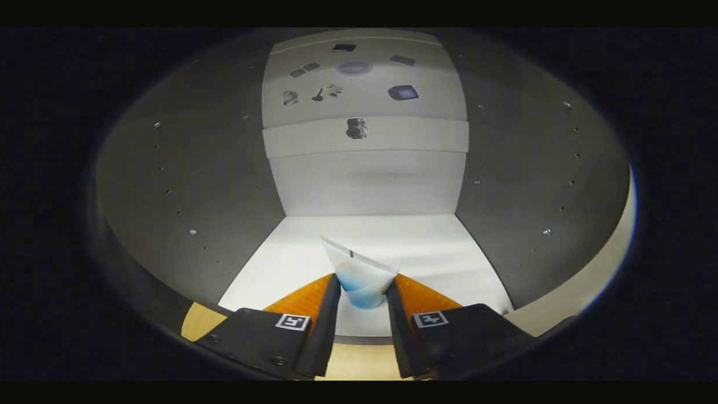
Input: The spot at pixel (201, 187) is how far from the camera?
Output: Around 0.181 m.
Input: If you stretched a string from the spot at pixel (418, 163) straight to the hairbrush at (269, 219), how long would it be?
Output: I can't see the hairbrush here.
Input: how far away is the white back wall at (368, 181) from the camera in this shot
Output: Around 0.345 m.
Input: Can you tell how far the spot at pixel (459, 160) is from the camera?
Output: Around 0.305 m.
